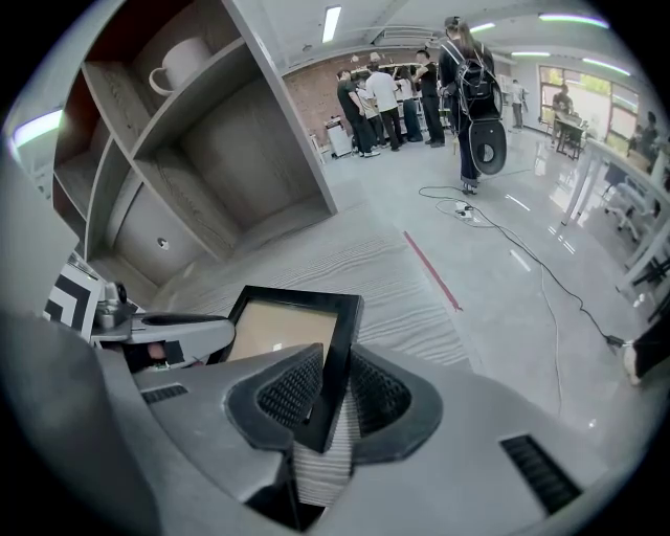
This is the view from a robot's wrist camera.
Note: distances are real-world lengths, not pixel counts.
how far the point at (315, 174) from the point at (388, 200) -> 1551 mm
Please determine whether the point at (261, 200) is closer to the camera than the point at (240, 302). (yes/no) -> no
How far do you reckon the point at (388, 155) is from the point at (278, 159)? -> 3059 mm
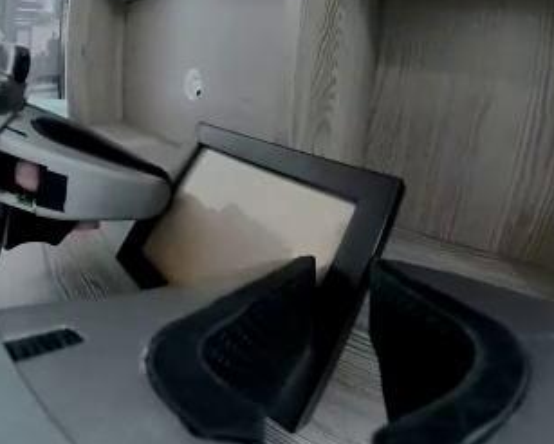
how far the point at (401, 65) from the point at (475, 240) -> 188 mm
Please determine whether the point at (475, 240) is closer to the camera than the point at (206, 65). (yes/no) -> yes
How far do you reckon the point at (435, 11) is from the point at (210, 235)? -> 250 mm
